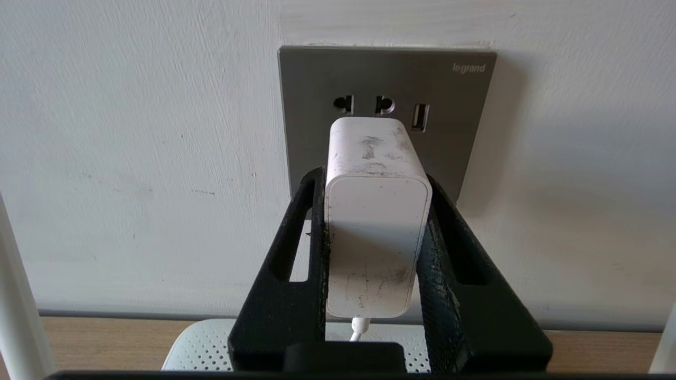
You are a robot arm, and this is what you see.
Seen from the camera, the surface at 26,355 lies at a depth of 0.138 meters.
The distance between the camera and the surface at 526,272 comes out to 0.230 meters.
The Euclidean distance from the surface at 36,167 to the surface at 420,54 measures 0.203 meters.
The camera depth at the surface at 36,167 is 0.185 meters.
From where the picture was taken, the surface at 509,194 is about 0.194 meters away.
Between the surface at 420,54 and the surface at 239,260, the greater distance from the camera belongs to the surface at 239,260.
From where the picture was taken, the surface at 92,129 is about 0.173 meters away.
